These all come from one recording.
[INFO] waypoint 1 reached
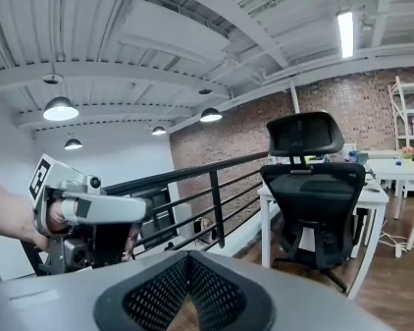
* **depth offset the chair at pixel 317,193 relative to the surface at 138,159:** -5.20 metres
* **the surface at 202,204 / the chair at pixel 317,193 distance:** 5.72 metres
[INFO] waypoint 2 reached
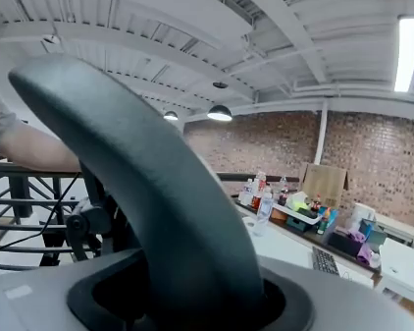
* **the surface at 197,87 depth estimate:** 3.99 metres
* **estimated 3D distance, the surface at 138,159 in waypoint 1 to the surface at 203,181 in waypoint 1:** 2.85 metres
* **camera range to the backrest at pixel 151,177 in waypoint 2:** 0.04 metres
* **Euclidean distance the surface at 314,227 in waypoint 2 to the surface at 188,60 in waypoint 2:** 3.10 metres
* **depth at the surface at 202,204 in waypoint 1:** 6.07 metres
